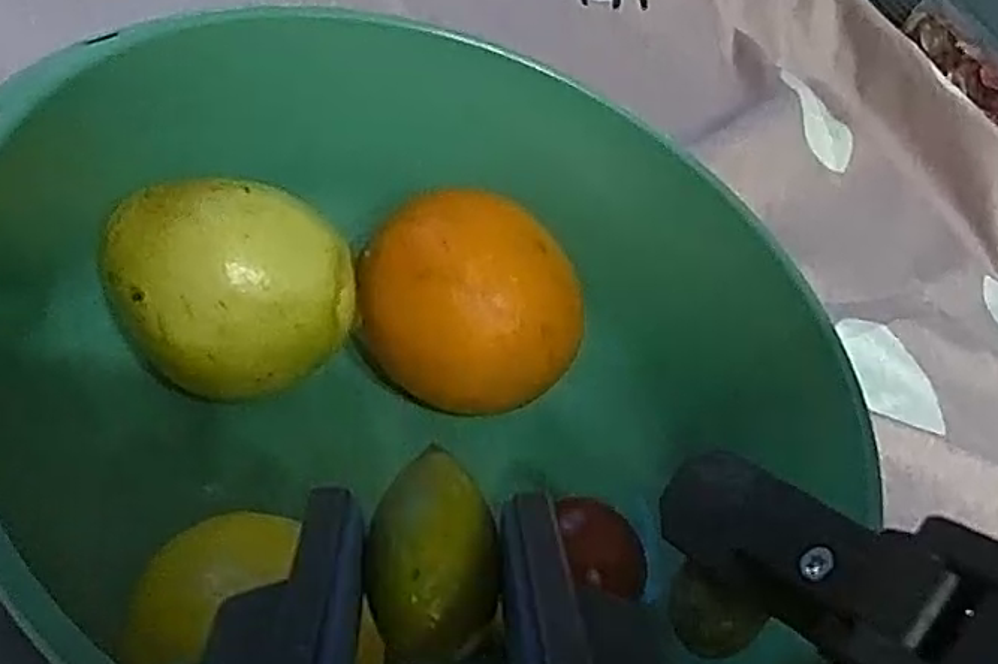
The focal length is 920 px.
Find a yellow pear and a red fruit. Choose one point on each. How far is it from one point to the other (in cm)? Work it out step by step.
Yellow pear: pixel (225, 286), depth ~ 20.0 cm
Red fruit: pixel (605, 537), depth ~ 21.6 cm
Gap across the image ~ 10.7 cm
Depth gap = 21.6 - 20.0 = 1.6 cm
Straight-line distance = sqrt(gap across the image**2 + depth gap**2) = sqrt(10.7**2 + 1.6**2) = 10.8 cm
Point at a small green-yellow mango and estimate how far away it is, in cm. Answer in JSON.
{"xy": [431, 569], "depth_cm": 11.7}
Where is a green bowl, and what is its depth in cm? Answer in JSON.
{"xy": [23, 148], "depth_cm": 17.1}
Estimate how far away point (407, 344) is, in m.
0.23
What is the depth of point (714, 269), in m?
0.24
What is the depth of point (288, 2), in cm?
35.6
